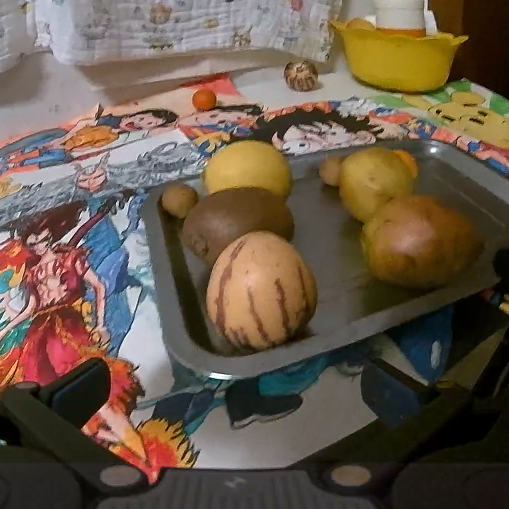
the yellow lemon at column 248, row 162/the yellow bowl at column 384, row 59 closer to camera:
yellow lemon
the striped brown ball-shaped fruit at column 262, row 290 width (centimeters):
5
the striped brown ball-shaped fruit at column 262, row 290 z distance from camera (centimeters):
17
